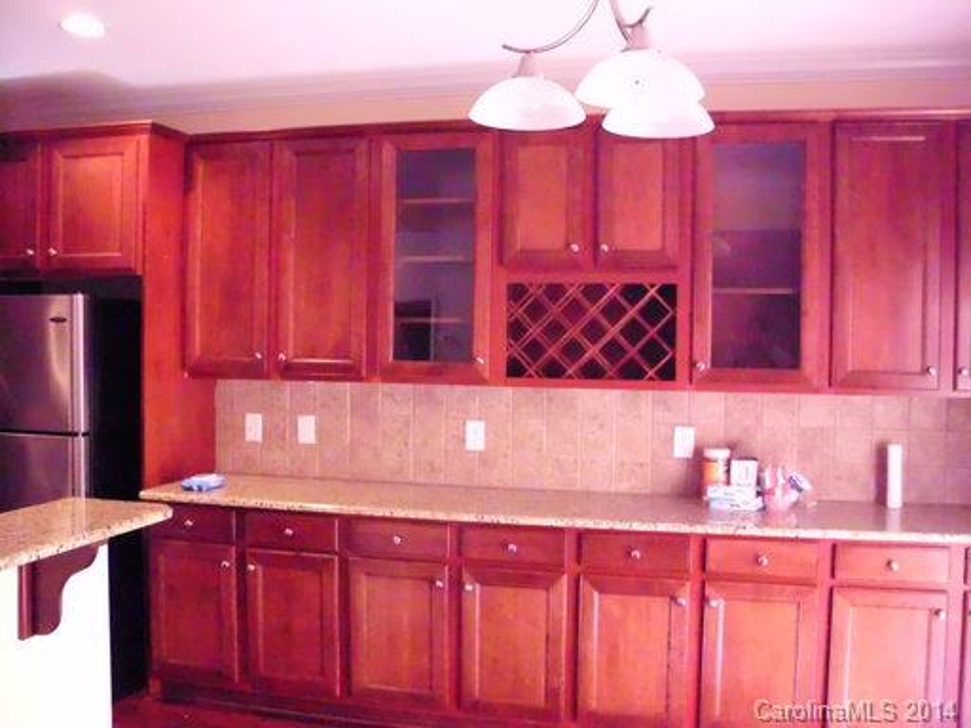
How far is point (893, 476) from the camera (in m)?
4.195
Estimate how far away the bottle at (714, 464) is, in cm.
435.5
